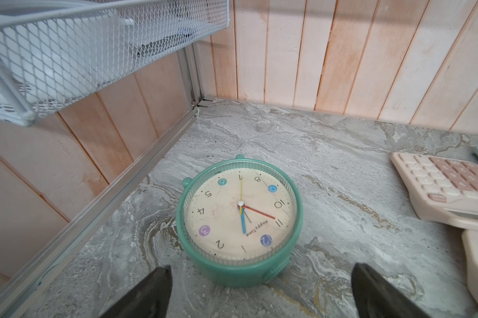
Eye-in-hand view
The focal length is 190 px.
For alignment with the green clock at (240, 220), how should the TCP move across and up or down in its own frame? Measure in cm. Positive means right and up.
[-1.9, -3.2]
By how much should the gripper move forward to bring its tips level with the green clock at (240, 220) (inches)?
2.8
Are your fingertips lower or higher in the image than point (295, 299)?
higher
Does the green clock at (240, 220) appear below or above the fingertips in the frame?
above
